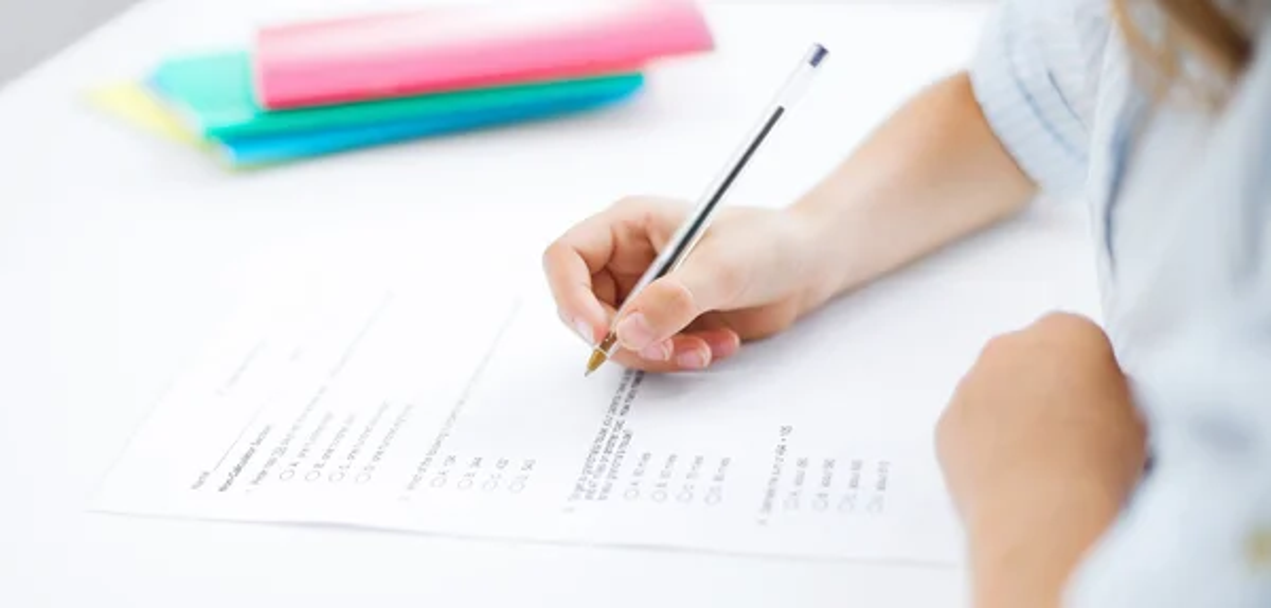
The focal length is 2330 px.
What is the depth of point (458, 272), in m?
0.748
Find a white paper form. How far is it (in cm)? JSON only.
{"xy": [604, 435], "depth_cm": 64.6}
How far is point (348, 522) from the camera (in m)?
0.614
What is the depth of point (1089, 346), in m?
0.591
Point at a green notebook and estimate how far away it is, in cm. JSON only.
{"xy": [242, 117], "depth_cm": 85.8}
